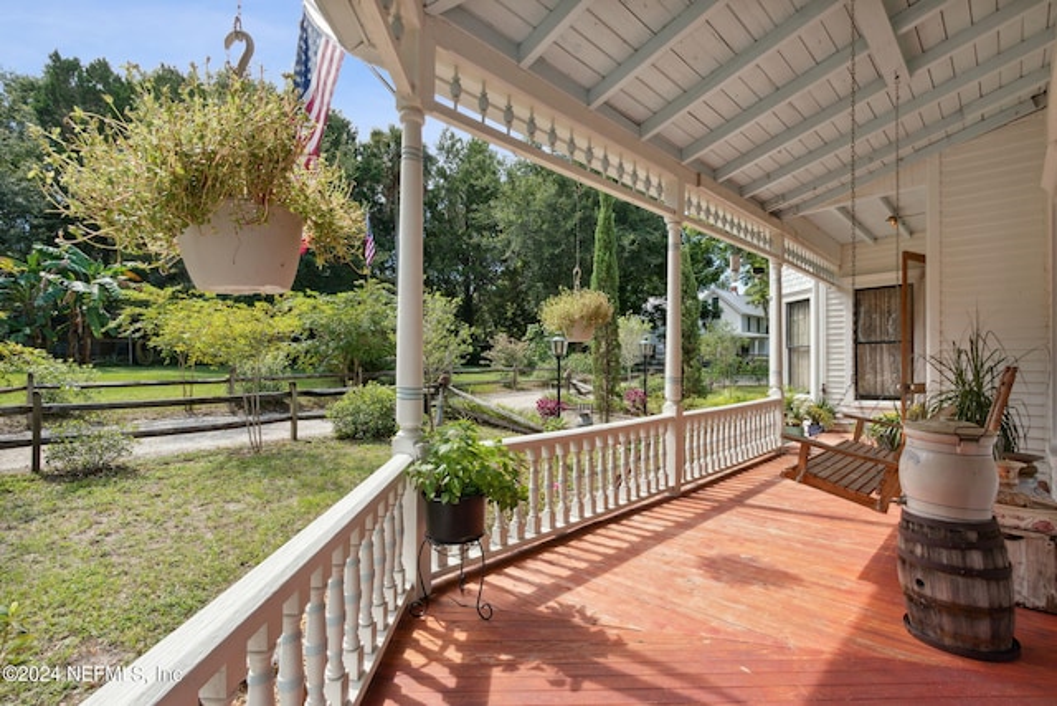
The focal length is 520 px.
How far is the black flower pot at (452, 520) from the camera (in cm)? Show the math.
Edge pixels: (426, 519), (485, 519)
True span ≈ 26.4 cm
Span in the image = 485 − 426 = 59 px
Depth = focal length × true span / span in the image = 520 × 26.4 / 59 = 232.7 cm
